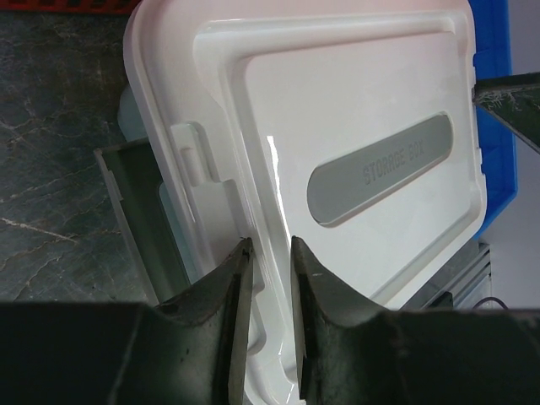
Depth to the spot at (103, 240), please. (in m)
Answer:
0.252
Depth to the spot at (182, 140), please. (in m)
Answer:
0.128
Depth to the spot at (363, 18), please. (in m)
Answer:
0.188
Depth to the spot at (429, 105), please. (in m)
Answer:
0.234
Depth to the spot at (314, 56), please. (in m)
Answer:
0.164
